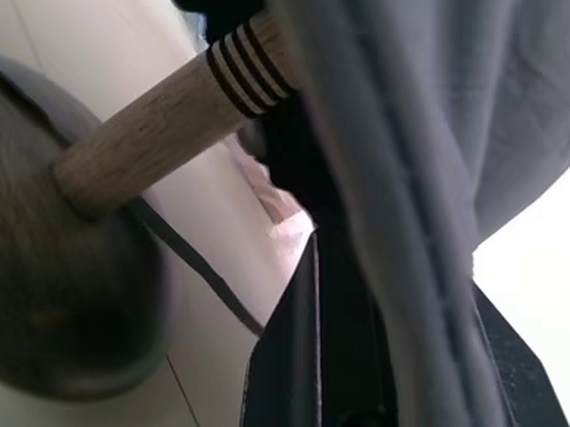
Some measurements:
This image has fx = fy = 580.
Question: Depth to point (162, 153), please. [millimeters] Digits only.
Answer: 153

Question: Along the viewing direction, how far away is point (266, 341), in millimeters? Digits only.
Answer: 68

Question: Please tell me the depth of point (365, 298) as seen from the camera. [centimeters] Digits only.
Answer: 7.2

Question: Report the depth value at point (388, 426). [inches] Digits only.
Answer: 2.5

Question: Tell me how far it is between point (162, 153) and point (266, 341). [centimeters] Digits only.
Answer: 9.6

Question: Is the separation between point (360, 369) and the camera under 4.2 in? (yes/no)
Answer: yes

